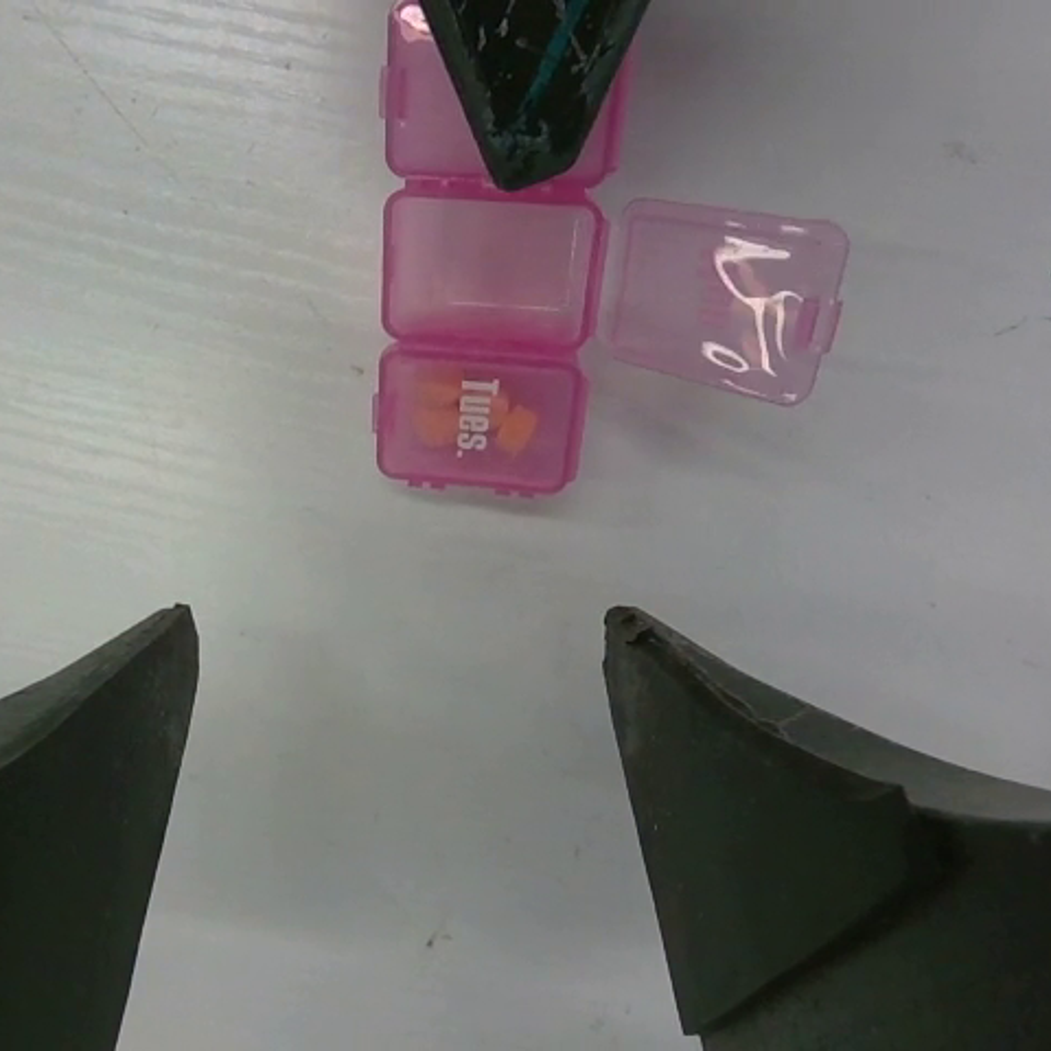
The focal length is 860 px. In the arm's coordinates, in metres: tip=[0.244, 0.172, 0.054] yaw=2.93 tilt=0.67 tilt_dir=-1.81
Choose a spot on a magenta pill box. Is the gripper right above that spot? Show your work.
Magenta pill box: at (723, 301)
Going straight down, the gripper lands at: (395, 558)
Offset right in the picture ≈ 0.070 m
Offset up in the picture ≈ 0.057 m
Picture right, in the arm's axes = (cos(yaw), sin(yaw)) = (cos(2.93), sin(2.93)) = (-0.978, 0.210)
Picture up, in the arm's axes = (-sin(yaw), cos(yaw)) = (-0.210, -0.978)
Move = offset right × picture right + offset up × picture up = 0.070 × (-0.978, 0.210) + 0.057 × (-0.210, -0.978) = (-0.080, -0.041) m
Target = tip + move = (0.244, 0.172) + (-0.080, -0.041) = (0.164, 0.131) m
Distance to move = √((-0.080)² + (-0.041)²) = 0.090 m
Lined up (within 0.02 m)? 0.090 ≥ 0.02, so no
